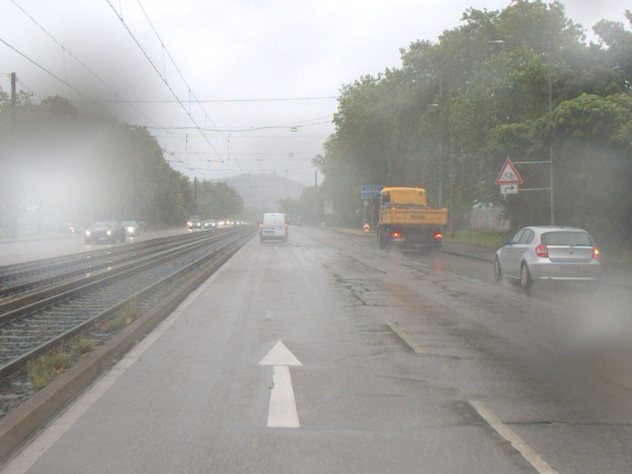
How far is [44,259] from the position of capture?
107 feet

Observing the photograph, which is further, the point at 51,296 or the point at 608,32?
the point at 608,32

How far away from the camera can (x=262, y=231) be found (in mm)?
55849

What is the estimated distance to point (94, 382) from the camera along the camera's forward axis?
8.52 m

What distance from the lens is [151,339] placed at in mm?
11363

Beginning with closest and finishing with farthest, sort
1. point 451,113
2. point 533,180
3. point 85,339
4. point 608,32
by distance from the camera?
point 85,339 < point 533,180 < point 608,32 < point 451,113

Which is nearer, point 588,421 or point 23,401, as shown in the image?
point 588,421

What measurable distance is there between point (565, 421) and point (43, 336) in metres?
8.02

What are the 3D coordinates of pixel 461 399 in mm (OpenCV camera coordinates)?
(1234, 1316, 7917)

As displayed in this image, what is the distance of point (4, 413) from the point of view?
7.45 metres

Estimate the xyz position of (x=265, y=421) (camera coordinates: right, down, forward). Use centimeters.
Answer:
(-38, 130, 690)

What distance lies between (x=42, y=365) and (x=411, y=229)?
32.8 metres

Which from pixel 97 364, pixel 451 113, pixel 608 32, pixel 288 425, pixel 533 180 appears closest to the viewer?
pixel 288 425

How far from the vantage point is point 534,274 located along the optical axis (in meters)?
21.0

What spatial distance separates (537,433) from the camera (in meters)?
6.73

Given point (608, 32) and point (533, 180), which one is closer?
point (533, 180)

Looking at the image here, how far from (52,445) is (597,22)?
154 ft

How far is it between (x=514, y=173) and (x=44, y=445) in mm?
35438

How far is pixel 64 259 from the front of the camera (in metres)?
34.9

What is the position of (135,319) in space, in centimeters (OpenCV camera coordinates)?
(-260, 113, 1329)

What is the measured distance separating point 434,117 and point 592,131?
116ft

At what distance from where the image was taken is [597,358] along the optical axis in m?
10.2

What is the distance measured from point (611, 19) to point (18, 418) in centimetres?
4649
